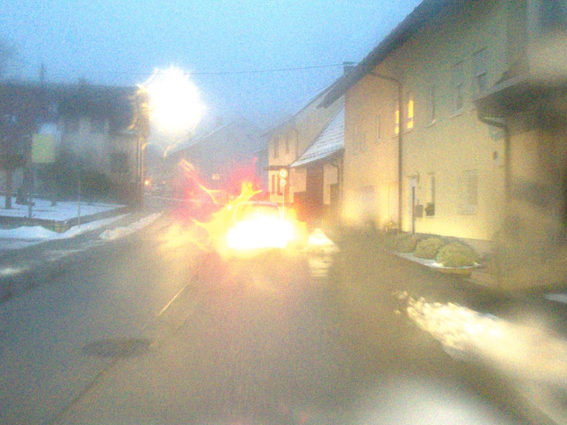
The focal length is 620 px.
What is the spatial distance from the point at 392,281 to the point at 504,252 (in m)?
2.52

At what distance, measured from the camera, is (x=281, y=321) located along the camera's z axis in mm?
7922

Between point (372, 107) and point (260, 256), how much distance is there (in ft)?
39.2

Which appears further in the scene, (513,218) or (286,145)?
(286,145)

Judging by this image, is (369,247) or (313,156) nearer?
(369,247)

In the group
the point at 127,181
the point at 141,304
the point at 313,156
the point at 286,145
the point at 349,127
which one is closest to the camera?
the point at 141,304

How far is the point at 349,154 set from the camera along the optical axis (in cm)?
2940

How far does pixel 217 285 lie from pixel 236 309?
2240 mm

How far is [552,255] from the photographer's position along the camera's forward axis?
1111cm

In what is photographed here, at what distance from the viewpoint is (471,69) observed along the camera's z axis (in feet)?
51.7

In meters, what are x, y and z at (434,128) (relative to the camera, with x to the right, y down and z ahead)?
(4.49, -2.40, 18.55)

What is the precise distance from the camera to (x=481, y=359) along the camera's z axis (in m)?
6.19

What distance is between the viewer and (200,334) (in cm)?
704

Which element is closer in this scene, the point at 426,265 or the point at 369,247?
the point at 426,265

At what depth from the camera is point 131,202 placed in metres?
45.6

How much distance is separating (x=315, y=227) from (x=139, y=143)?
33.6 m

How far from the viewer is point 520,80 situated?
10781mm

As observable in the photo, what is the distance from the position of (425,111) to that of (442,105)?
4.42 ft

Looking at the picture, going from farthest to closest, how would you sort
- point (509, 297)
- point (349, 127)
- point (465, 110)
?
1. point (349, 127)
2. point (465, 110)
3. point (509, 297)

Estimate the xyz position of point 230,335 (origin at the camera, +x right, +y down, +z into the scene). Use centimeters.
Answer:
(-59, 131, 694)

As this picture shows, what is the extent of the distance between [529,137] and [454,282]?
372 cm

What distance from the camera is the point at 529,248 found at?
12.0m

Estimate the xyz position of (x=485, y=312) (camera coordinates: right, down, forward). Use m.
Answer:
(2.40, 1.14, 7.47)
